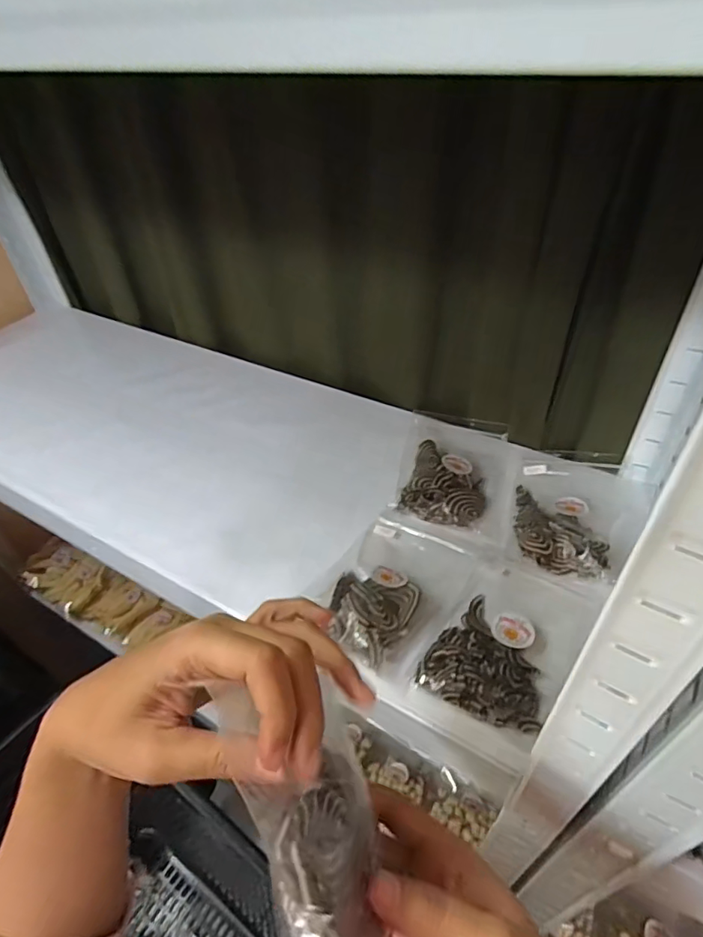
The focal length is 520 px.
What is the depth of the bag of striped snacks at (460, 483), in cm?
49.3
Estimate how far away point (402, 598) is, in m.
0.389
